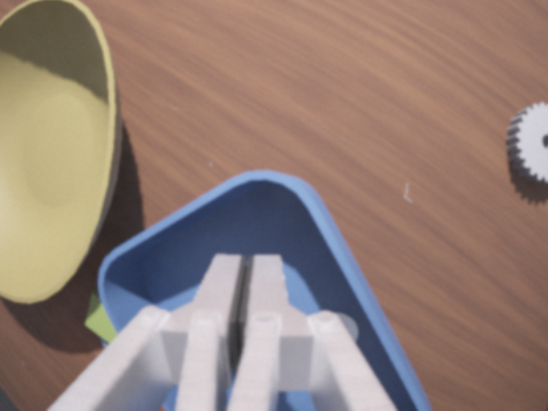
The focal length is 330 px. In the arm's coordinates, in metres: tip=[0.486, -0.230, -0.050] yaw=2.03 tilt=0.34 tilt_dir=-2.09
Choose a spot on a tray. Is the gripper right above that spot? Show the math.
Tray: at (253, 233)
Going straight down, the gripper lands at: (273, 257)
Offset right in the picture ≈ -0.011 m
Offset up in the picture ≈ 0.012 m
Picture right, in the arm's axes = (cos(yaw), sin(yaw)) = (cos(2.03), sin(2.03)) = (-0.443, 0.896)
Picture up, in the arm's axes = (-sin(yaw), cos(yaw)) = (-0.896, -0.443)
Move = offset right × picture right + offset up × picture up = -0.011 × (-0.443, 0.896) + 0.012 × (-0.896, -0.443) = (-0.006, -0.015) m
New position = tip + move = (0.486, -0.230) + (-0.006, -0.015) = (0.480, -0.245) m
Distance to move = √((-0.006)² + (-0.015)²) = 0.016 m
Lined up (within 0.02 m)? 0.016 < 0.02, so yes
